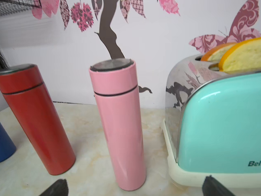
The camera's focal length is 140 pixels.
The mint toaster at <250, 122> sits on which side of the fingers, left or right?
right
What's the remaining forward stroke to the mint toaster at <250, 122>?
103 mm
